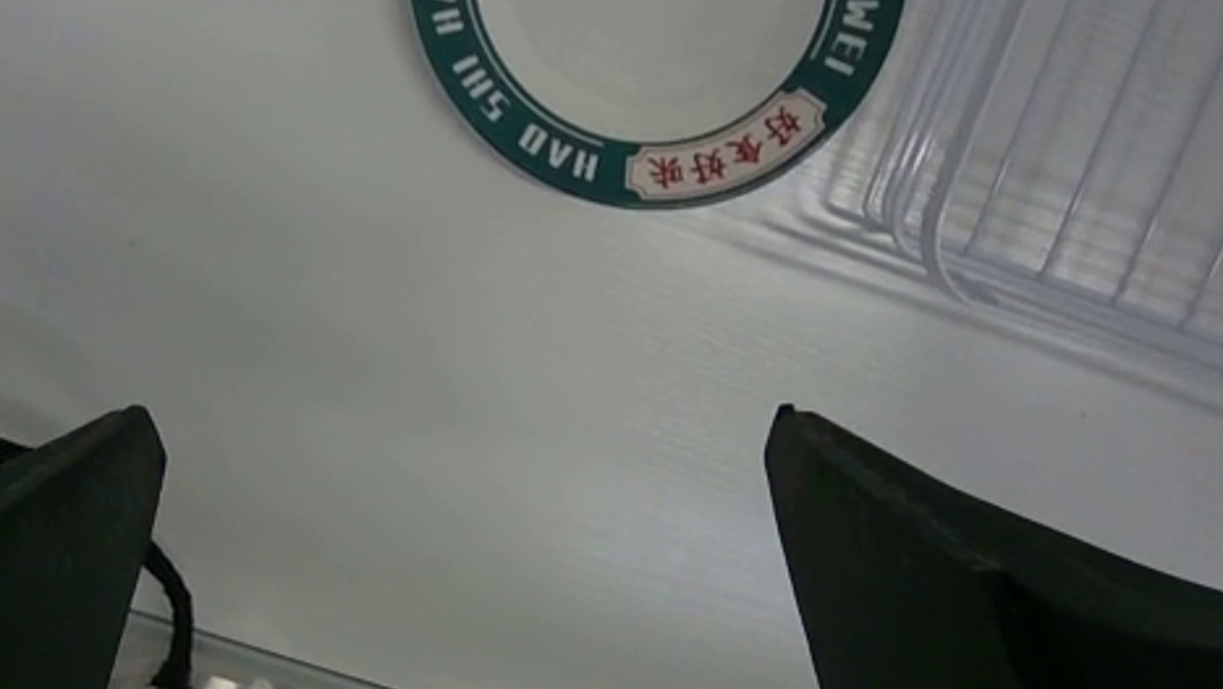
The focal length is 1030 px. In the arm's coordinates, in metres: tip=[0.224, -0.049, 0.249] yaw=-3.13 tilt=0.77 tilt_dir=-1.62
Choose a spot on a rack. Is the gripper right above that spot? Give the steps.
Rack: pixel (1150, 66)
Going straight down, the gripper lands at: (449, 282)
Offset right in the picture ≈ 0.271 m
Offset up in the picture ≈ 0.081 m
Picture right, in the arm's axes = (cos(yaw), sin(yaw)) = (cos(-3.13), sin(-3.13)) = (-1.000, -0.012)
Picture up, in the arm's axes = (-sin(yaw), cos(yaw)) = (0.012, -1.000)
Move = offset right × picture right + offset up × picture up = 0.271 × (-1.000, -0.012) + 0.081 × (0.012, -1.000) = (-0.270, -0.084) m
New position = tip + move = (0.224, -0.049) + (-0.270, -0.084) = (-0.046, -0.133) m
Length of the move = √((-0.270)² + (-0.084)²) = 0.283 m
Lined up (within 0.02 m)? 0.283 ≥ 0.02, so no
